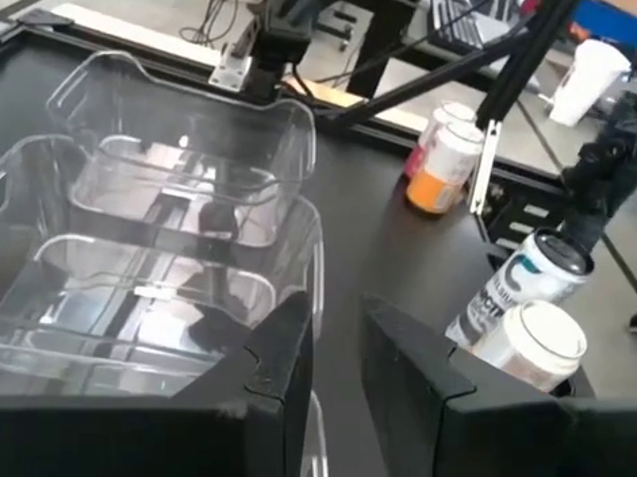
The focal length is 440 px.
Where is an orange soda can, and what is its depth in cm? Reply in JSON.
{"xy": [455, 143], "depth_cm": 57.0}
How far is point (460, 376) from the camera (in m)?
0.064
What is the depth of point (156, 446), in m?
0.035
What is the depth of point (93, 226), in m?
0.435
